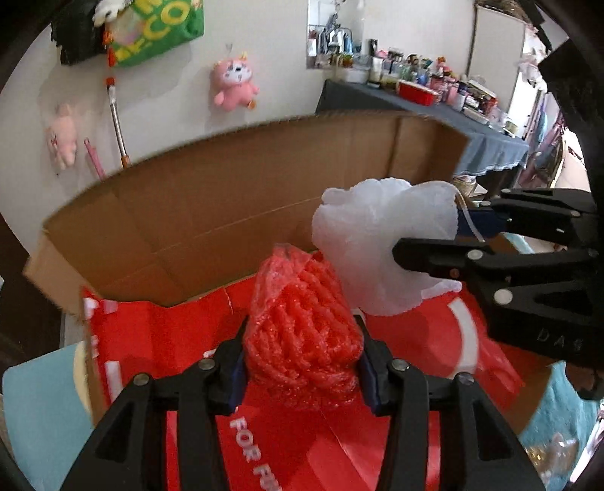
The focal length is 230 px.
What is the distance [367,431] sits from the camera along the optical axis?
0.436 feet

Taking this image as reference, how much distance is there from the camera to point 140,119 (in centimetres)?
61.8

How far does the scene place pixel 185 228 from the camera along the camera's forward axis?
5.72 inches

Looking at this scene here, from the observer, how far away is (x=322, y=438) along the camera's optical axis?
0.13m

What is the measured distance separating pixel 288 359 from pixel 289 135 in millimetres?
126

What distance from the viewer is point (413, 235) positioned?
0.11m

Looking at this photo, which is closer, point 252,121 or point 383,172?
point 383,172

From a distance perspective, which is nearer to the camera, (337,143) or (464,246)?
(464,246)

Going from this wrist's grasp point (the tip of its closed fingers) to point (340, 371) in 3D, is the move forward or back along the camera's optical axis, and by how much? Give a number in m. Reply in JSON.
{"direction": "back", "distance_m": 0.049}

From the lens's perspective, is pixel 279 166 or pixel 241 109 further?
pixel 241 109

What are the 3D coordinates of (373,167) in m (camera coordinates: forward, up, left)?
(0.184, 0.082, -0.062)

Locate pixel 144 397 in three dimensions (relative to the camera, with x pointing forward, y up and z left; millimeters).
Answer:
(52, -44, 51)

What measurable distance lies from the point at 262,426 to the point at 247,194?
0.548 ft

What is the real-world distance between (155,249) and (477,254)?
18.9cm

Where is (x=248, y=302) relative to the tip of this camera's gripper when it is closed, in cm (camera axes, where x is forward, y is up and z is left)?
(6.8, -0.1, 4.7)

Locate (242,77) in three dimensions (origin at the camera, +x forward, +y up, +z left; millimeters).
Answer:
(637, 688, 222)

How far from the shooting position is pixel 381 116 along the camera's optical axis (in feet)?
0.47

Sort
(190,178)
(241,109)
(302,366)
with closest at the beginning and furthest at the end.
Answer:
(302,366), (190,178), (241,109)

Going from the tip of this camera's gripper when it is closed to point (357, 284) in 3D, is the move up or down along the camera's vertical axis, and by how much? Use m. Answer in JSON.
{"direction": "up", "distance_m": 0.022}

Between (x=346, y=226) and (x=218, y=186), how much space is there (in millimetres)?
84

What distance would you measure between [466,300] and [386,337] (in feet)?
0.35

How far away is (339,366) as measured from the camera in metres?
0.08

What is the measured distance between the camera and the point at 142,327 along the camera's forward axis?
0.15m

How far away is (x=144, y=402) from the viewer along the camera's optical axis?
5.0 cm

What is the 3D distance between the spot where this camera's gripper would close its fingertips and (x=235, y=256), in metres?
0.09

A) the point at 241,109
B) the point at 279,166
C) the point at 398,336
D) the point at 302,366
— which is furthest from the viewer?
the point at 241,109

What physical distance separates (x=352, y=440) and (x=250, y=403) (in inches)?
3.21
